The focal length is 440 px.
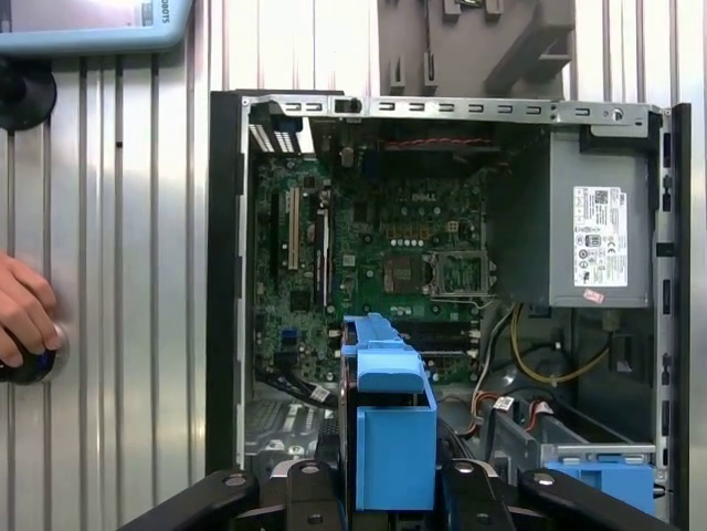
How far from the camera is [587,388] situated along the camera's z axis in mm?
451

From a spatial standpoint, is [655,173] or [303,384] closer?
[655,173]

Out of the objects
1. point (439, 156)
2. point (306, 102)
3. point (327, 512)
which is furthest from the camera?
point (439, 156)

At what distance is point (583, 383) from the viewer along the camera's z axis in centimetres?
45.8

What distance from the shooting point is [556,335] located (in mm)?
488

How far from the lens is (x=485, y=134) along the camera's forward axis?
33.6 centimetres

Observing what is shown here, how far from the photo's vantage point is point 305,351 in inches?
18.25

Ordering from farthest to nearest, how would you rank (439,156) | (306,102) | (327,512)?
(439,156) → (306,102) → (327,512)

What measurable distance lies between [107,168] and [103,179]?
13 mm

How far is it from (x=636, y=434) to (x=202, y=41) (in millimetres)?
580

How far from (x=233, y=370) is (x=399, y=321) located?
0.21 m

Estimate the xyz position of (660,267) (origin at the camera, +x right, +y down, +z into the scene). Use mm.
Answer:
(235, -3, 330)

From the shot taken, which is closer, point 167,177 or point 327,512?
point 327,512

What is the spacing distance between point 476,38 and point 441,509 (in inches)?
20.29

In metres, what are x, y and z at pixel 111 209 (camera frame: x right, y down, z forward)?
(-0.269, -0.068, 0.488)

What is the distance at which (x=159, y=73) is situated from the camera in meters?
0.49

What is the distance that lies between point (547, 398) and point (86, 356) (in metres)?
0.50

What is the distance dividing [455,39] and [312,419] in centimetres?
43.6

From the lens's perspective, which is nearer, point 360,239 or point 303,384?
point 303,384

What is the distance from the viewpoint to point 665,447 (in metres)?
0.33

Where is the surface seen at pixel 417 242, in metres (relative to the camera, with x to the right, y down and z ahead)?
(0.071, -0.030, 0.475)

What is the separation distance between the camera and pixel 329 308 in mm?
471

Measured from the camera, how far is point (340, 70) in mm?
497
